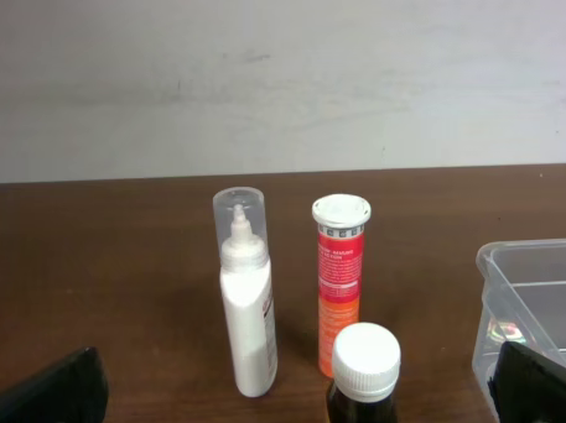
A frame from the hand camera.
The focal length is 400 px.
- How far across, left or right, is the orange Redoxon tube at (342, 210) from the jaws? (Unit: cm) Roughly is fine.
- Close to 2 cm to the right.
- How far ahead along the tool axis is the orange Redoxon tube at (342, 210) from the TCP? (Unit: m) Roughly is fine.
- Something like 0.14 m.
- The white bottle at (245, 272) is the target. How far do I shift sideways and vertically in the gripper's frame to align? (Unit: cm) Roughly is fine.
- It's 3 cm to the left and 6 cm down.
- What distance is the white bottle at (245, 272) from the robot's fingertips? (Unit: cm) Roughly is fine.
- 15 cm in a straight line.
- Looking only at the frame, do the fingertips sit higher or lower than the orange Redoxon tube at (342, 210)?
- The fingertips are lower in the frame.
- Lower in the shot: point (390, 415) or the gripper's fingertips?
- Point (390, 415) is lower in the shot.
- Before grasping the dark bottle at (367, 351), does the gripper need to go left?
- no
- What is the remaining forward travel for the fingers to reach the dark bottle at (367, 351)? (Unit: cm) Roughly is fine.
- I'd say 6 cm.
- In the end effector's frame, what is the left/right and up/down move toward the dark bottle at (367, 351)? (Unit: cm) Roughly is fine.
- Aligning the claw with the dark bottle at (367, 351) in the gripper frame takes 3 cm to the right and 6 cm down.
